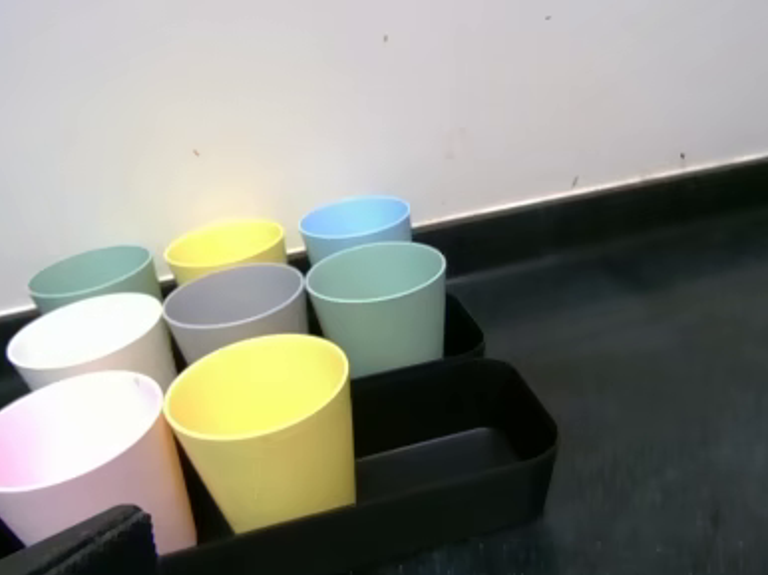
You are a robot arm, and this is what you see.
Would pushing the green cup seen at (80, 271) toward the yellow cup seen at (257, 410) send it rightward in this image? yes
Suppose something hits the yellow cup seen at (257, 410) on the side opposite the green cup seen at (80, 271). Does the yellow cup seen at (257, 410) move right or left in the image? left
